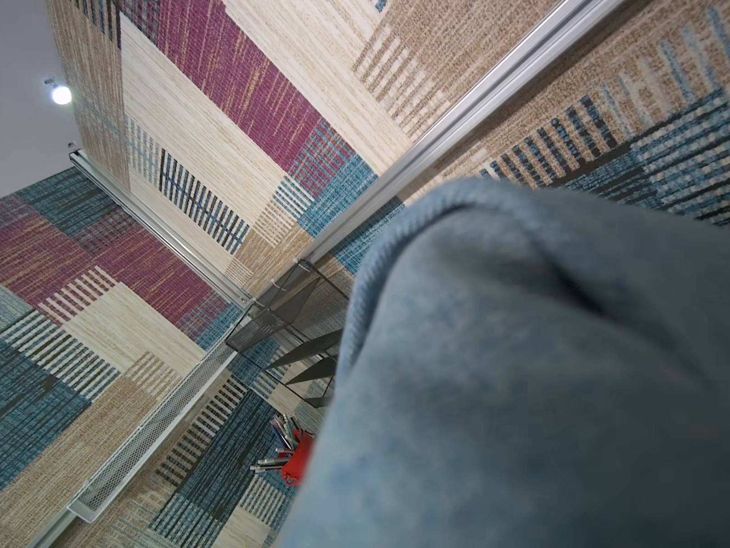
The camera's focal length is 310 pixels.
Is point (286, 60) set back farther from the camera than point (202, 499)?
A. Yes
B. No
B. No
what is distance of point (707, 31) to the camera
A. 121mm
B. 62mm
C. 32mm
D. 234mm
D. 234mm
how far away is point (711, 23) from the camera in this shot
A. 65mm
B. 231mm
C. 35mm
D. 123mm
B. 231mm
How far back from the lens is point (278, 400)?
A. 3876mm
B. 7935mm
C. 924mm
D. 1893mm
C. 924mm
